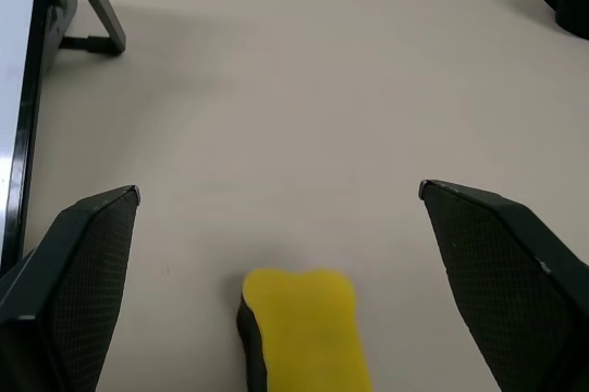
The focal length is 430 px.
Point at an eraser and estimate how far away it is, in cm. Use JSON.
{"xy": [310, 342], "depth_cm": 13.8}
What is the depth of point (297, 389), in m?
0.127
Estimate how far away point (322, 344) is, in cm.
13.7
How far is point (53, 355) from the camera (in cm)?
6.0
